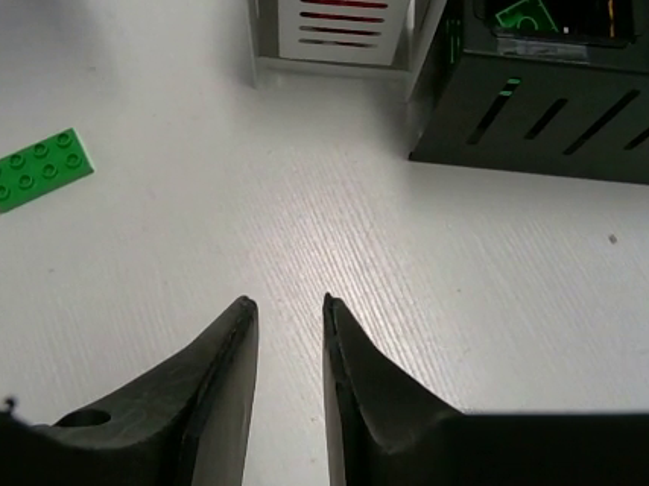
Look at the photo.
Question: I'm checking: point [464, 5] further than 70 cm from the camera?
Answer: No

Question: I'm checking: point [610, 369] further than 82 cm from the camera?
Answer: No

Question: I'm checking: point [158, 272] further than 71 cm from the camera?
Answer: No

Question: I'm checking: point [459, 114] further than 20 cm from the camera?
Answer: Yes

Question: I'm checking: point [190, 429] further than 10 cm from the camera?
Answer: No

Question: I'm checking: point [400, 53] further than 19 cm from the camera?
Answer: Yes

